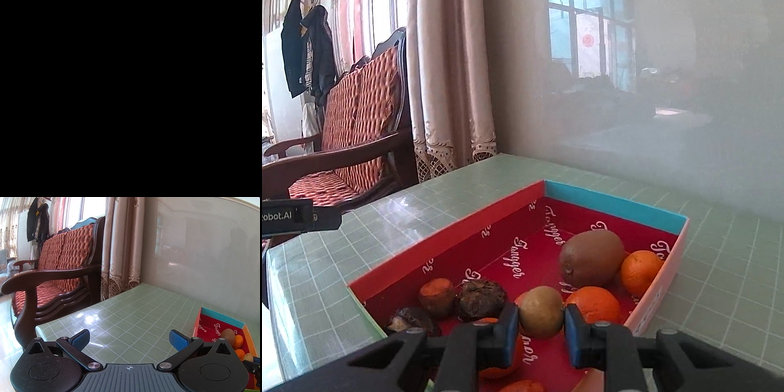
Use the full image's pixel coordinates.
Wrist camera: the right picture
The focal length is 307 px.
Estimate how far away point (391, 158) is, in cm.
73.9
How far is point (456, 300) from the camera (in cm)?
22.2
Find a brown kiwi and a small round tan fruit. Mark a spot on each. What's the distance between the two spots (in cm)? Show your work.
Brown kiwi: at (592, 257), depth ≈ 23.3 cm
Small round tan fruit: at (540, 315), depth ≈ 11.8 cm
Offset in the image plane ≈ 4.2 cm
Depth offset = 23.3 - 11.8 = 11.5 cm
Total distance = √(offset in the image plane² + depth offset²) = √(4.2² + 11.5²) = 12.2 cm
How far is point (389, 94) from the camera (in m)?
0.71
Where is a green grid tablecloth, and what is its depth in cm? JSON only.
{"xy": [734, 309], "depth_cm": 22.1}
